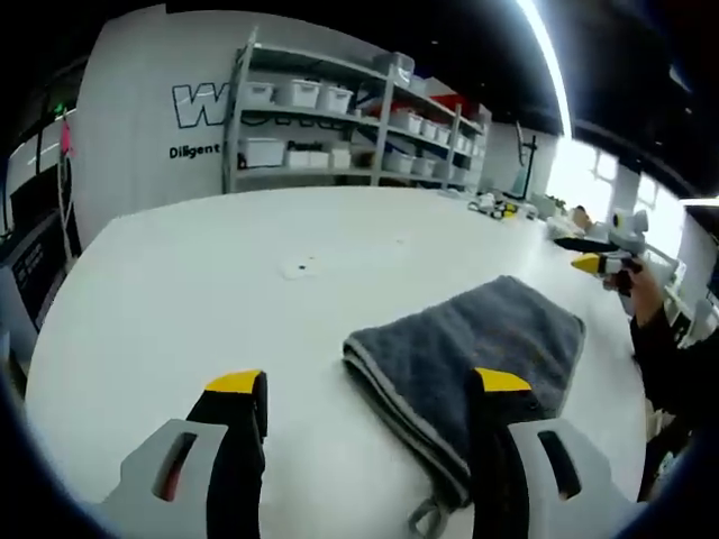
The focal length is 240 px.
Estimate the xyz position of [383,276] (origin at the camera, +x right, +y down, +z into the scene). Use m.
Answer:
(0.030, 0.012, 0.350)

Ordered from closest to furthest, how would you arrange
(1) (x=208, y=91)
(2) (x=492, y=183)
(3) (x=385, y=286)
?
(3) (x=385, y=286) < (1) (x=208, y=91) < (2) (x=492, y=183)

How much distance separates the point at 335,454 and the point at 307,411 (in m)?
0.040

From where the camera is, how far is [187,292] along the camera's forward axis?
0.797ft

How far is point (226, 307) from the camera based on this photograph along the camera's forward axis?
237mm

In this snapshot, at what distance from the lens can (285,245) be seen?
1.316 feet

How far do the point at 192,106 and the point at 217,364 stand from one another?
250.7 centimetres

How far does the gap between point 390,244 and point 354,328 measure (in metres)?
0.262

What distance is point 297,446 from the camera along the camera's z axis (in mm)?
125

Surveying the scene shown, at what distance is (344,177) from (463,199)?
6.567 feet

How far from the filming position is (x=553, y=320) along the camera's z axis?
23.7 cm

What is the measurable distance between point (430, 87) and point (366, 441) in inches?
184.53

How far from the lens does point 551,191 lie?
4042 millimetres

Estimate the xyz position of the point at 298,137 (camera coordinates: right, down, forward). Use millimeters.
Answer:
(-736, -1483, 2339)

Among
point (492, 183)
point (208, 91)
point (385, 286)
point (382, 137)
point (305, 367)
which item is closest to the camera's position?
point (305, 367)

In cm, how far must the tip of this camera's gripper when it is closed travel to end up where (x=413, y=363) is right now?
7.3

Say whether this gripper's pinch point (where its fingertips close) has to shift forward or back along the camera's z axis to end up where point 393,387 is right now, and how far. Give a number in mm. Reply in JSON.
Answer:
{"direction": "forward", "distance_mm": 31}

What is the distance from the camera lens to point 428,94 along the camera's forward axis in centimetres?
326.9

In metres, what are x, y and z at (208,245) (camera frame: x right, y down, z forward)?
(-0.280, -0.042, 0.364)

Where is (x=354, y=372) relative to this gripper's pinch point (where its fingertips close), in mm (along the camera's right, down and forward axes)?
(-5, 39, 69)

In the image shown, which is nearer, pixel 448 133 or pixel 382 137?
pixel 382 137

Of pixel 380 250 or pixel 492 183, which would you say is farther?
pixel 492 183

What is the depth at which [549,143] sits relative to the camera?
12.381 ft

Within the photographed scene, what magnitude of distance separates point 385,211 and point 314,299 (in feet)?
1.629

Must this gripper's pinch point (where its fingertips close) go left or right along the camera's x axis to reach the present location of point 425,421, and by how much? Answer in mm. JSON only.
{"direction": "right", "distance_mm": 44}

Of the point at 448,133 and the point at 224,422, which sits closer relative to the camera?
the point at 224,422

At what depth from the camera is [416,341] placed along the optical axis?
200mm
